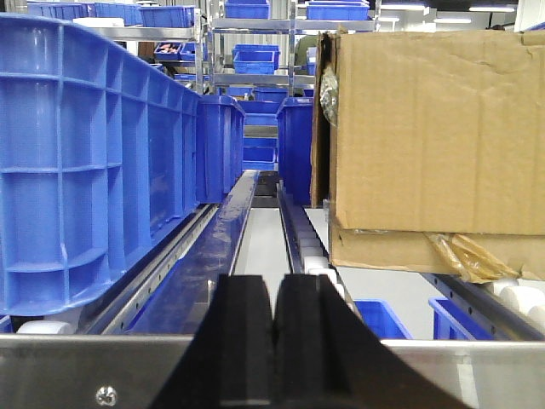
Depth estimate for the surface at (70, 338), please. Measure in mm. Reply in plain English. The depth is 213mm.
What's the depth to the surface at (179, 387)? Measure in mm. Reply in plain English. About 71mm from the camera.
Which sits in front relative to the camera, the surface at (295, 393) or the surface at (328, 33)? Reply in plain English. The closer one is the surface at (295, 393).
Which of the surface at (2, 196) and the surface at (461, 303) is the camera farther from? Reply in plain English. the surface at (461, 303)
